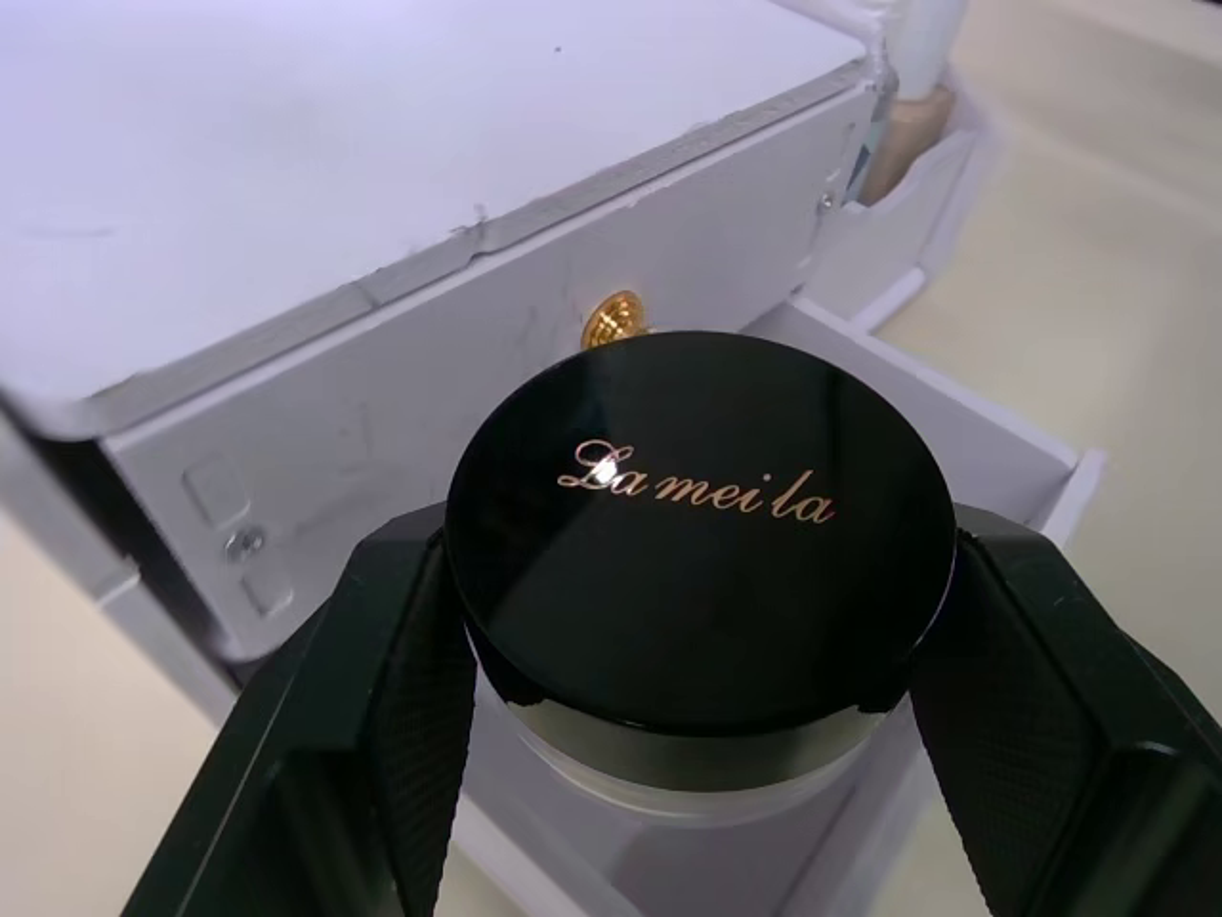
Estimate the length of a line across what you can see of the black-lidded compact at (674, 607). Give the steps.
Real span ~ 5.5 cm
Endpoints: (674, 335), (674, 816)
Span in the image = 816 - 335 = 481 px
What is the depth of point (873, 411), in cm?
8.4
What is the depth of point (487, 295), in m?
0.105
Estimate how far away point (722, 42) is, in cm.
14.4
